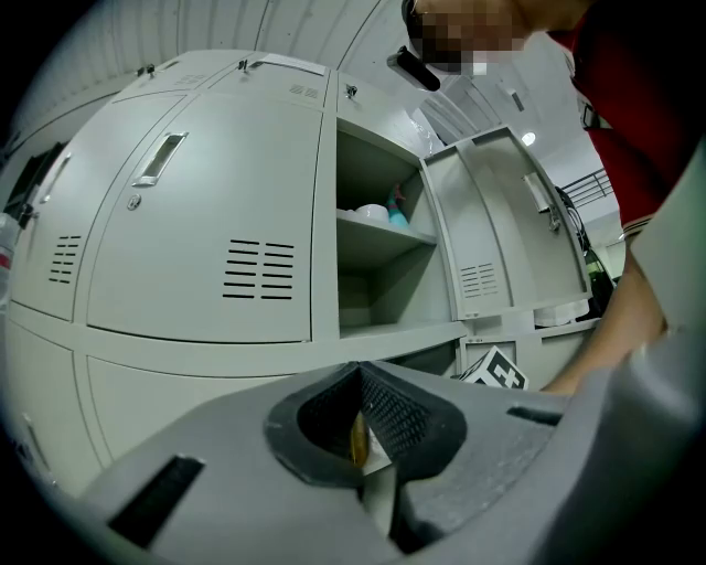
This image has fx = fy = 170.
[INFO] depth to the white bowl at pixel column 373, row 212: 15.6 inches
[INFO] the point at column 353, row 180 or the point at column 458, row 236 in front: The point at column 458, row 236
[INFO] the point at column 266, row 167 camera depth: 6.9 inches
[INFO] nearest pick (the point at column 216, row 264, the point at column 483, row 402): The point at column 483, row 402
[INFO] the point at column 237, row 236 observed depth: 5.8 inches
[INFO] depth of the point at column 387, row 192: 20.0 inches
